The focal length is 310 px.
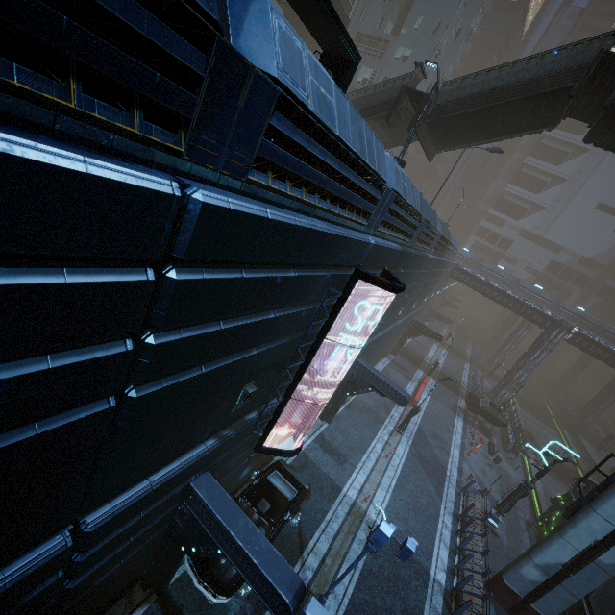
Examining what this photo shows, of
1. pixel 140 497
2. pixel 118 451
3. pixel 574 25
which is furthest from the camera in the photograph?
pixel 574 25

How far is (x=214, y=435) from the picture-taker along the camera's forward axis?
26.2 feet

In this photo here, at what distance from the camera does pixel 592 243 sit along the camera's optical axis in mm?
61312

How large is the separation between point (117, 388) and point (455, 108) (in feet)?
57.6

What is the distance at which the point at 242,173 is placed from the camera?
400 centimetres

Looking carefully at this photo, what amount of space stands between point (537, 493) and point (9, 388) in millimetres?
33726

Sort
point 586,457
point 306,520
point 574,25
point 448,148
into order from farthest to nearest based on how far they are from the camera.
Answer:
point 574,25
point 586,457
point 448,148
point 306,520

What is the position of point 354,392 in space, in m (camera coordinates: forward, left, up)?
(18.66, -2.83, -5.16)

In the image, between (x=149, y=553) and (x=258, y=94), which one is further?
(x=149, y=553)

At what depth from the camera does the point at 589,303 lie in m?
62.5

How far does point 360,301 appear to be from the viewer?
34.6 ft

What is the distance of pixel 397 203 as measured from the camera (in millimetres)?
9727

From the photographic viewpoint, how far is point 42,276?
2471 mm

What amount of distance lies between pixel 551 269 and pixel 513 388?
43584 millimetres

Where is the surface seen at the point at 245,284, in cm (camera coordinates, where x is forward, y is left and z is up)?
(471, 95, 35)

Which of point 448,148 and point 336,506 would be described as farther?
point 448,148

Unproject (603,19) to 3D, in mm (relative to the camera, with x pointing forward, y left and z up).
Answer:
(68188, -65737, 63819)

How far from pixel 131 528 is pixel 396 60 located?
1776 inches

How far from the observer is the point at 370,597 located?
12.1m

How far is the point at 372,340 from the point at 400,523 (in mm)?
9635

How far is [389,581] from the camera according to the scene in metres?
12.9

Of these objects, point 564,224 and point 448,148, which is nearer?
point 448,148

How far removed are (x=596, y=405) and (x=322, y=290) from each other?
57522 millimetres
